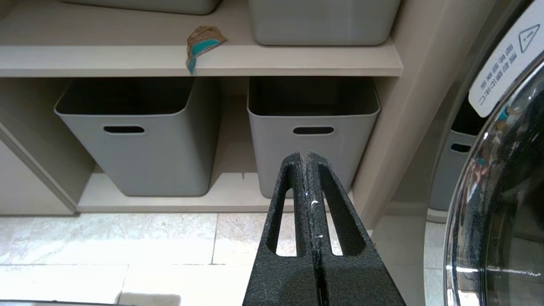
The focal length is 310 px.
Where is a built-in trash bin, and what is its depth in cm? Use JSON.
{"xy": [314, 122], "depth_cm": 59.0}
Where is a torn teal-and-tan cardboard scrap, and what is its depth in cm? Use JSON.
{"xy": [207, 37], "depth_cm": 50.3}
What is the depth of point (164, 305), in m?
0.688
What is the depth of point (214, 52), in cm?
51.9
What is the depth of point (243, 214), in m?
0.840
